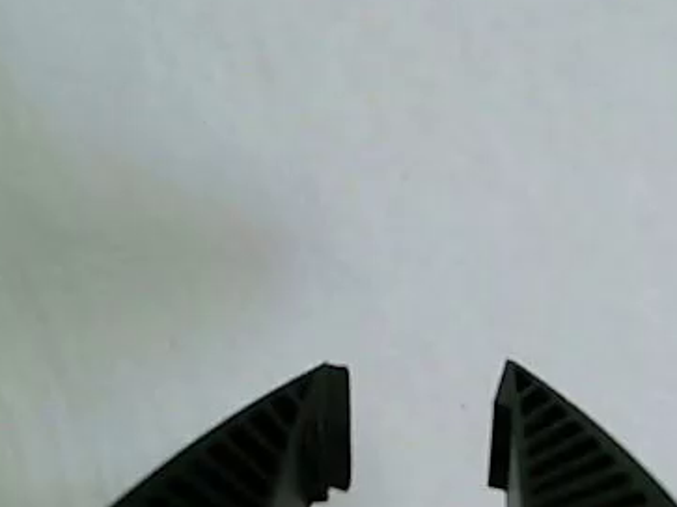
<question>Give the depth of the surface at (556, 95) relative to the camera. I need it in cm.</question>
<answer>Close to 16.9 centimeters.</answer>
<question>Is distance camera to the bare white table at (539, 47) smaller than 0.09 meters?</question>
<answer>nope</answer>
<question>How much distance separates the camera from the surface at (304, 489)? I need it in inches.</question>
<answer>It's about 4.7 inches away.</answer>
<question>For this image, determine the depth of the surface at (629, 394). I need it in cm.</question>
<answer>The camera is 17.6 centimeters from the surface at (629, 394).</answer>
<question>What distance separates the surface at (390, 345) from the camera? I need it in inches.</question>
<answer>Approximately 7.1 inches.</answer>
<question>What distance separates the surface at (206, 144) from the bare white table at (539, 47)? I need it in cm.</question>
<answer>~7.1 centimeters</answer>
